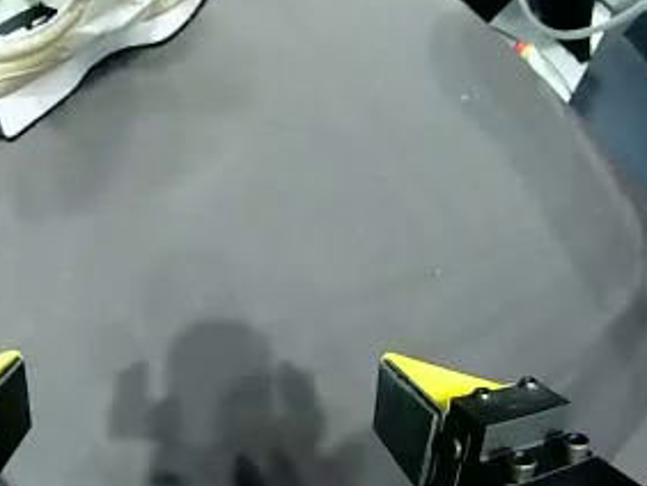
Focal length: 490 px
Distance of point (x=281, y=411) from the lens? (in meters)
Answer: ~0.312 meters
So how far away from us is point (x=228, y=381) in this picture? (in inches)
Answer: ~12.1 inches
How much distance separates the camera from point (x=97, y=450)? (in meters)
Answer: ~0.271 meters
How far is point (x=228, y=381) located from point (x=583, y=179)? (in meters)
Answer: ~0.392 meters
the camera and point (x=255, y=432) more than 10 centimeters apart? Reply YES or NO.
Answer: YES
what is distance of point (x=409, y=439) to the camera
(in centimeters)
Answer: ~10.2 centimeters
